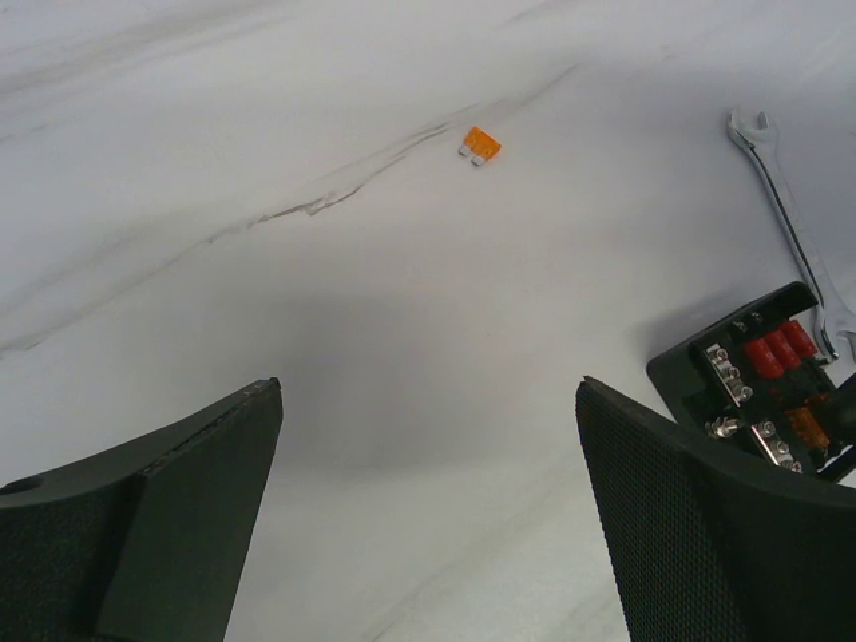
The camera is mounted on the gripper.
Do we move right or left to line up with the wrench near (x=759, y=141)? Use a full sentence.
Horizontally, the wrench near (x=759, y=141) is offset from the gripper to the right.
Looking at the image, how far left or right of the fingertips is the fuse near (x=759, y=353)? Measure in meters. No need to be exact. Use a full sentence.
Measured left/right from the fingertips, the fuse near (x=759, y=353) sits 0.16 m to the right.
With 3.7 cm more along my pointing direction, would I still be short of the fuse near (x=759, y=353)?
yes
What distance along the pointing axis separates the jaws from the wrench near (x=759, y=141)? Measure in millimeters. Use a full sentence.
In the pointing direction, the distance still to close between the jaws and the wrench near (x=759, y=141) is 218 mm.
